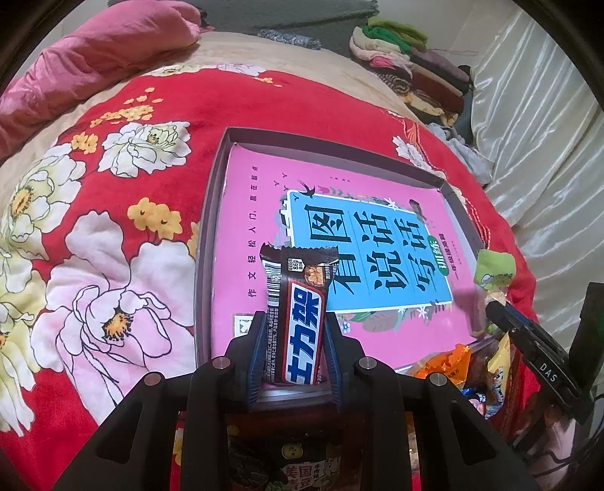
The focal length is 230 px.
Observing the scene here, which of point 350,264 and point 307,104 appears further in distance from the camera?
point 307,104

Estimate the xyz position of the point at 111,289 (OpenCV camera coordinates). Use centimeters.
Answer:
(-13.4, 2.3, 12.8)

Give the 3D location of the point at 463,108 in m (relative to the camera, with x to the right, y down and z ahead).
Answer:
(1.264, -1.142, 1.155)

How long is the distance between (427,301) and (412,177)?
17.4 cm

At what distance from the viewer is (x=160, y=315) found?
12.9cm

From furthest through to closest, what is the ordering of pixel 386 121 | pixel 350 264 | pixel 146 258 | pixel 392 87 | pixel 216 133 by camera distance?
1. pixel 392 87
2. pixel 386 121
3. pixel 216 133
4. pixel 350 264
5. pixel 146 258

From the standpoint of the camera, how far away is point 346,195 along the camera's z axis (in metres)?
0.228

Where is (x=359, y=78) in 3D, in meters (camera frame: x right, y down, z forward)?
(0.249, -0.720, 0.705)

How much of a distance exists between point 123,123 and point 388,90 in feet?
3.230

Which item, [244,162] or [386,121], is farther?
[386,121]

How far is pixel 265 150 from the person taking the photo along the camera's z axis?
21.9cm

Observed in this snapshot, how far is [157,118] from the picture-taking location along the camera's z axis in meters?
0.210

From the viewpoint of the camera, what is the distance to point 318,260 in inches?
4.40

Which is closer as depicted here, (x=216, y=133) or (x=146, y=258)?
(x=146, y=258)

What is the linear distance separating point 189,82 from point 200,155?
23.6cm

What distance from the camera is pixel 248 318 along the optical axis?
0.141 m

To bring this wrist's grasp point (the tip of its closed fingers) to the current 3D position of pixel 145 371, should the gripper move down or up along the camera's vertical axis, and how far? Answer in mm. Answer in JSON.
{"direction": "down", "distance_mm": 28}

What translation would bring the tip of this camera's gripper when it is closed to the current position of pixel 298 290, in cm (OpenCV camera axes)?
(0.0, -2.0, -2.4)

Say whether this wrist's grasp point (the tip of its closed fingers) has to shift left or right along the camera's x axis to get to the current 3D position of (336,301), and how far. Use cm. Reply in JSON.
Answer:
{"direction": "right", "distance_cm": 2.8}

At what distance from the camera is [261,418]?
0.103 meters

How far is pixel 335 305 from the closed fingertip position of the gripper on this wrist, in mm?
42

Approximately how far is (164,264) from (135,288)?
0.031m

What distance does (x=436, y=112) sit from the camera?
1.209m

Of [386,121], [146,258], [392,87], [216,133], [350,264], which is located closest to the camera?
[146,258]

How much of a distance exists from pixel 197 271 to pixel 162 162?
121mm

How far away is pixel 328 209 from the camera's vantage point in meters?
0.211

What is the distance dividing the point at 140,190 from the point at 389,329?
0.218 m
